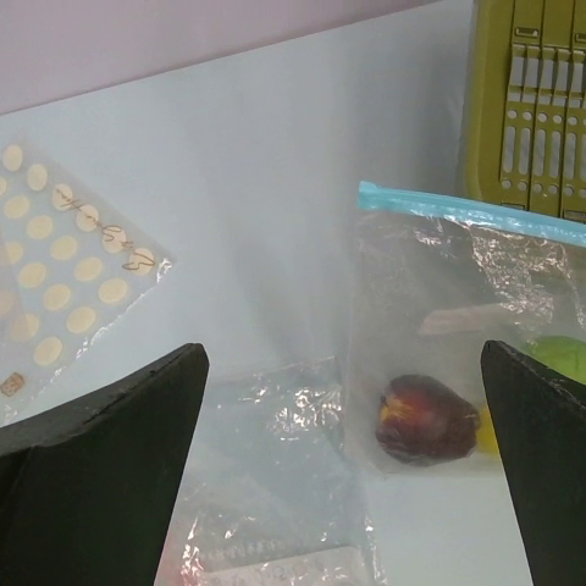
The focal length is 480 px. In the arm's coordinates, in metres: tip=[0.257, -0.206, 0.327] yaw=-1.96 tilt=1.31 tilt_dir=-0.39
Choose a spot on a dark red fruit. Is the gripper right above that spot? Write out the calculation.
Dark red fruit: pixel (429, 419)
Spot straight below the gripper: (340, 455)
Offset right in the image ≈ 0.075 m
Offset up in the image ≈ 0.025 m
Image right, in the arm's axes = (cos(yaw), sin(yaw)) = (cos(-1.96), sin(-1.96)) = (-0.379, -0.925)
Image up, in the arm's axes = (-sin(yaw), cos(yaw)) = (0.925, -0.379)
Move = offset right * image right + offset up * image up = 0.075 * (-0.379, -0.925) + 0.025 * (0.925, -0.379) = (-0.005, -0.079) m
Goal = tip + move = (0.257, -0.206) + (-0.005, -0.079) = (0.252, -0.285) m
Distance to move = sqrt((-0.005)^2 + (-0.079)^2) = 0.079 m
Lined up (within 0.02 m)? 0.079 >= 0.02, so no
